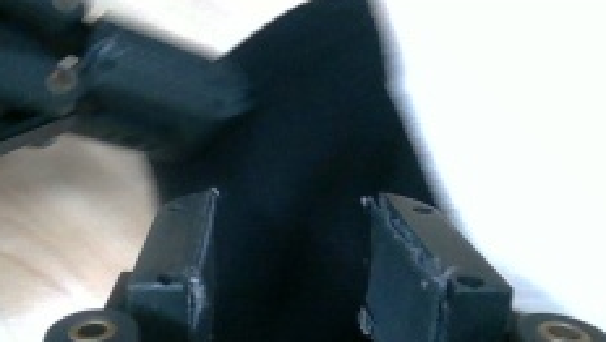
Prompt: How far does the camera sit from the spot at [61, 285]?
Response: Looks like 15.7 centimeters.

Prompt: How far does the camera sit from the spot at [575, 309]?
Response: Looks like 14.1 centimeters.

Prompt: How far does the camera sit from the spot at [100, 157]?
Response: Looks like 17.3 centimeters.

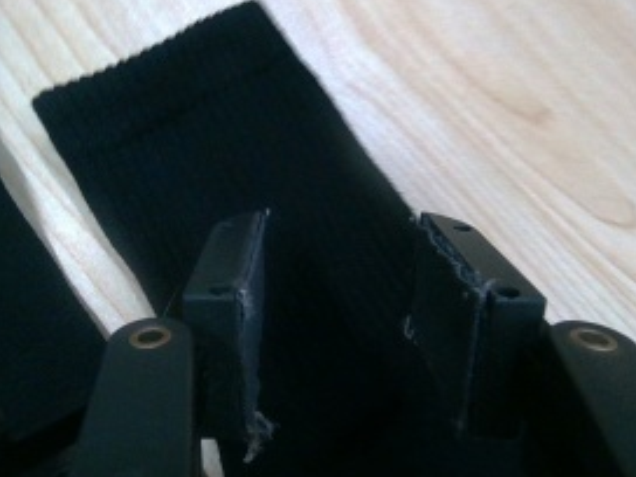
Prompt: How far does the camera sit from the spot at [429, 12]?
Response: Looks like 16.7 centimeters.

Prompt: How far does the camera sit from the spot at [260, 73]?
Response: Looks like 14.4 centimeters.

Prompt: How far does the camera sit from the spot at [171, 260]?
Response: Looks like 11.5 centimeters.

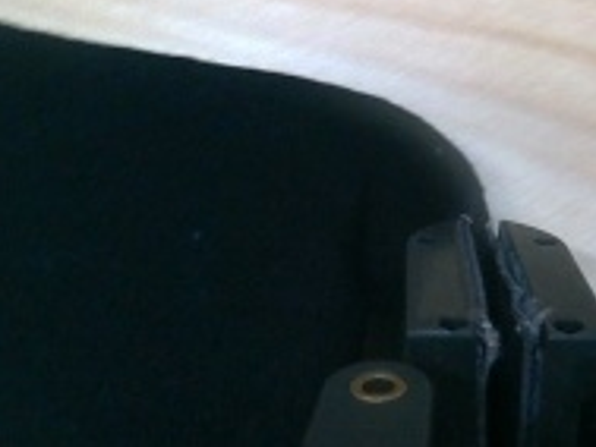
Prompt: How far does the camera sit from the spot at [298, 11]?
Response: Looks like 14.5 centimeters.

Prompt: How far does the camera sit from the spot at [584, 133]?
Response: Looks like 12.0 centimeters.

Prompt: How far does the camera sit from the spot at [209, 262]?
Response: Looks like 10.6 centimeters.

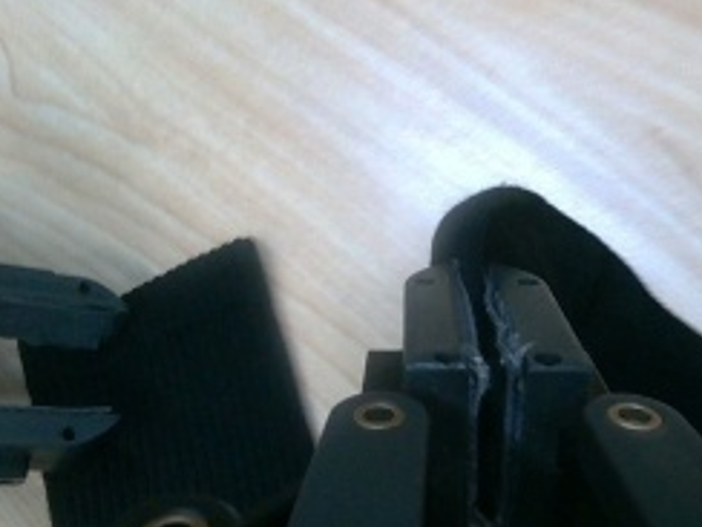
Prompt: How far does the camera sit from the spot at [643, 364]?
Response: Looks like 14.4 centimeters.

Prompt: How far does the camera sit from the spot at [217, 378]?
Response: Looks like 16.9 centimeters.

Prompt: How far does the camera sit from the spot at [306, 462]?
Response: Looks like 15.3 centimeters.

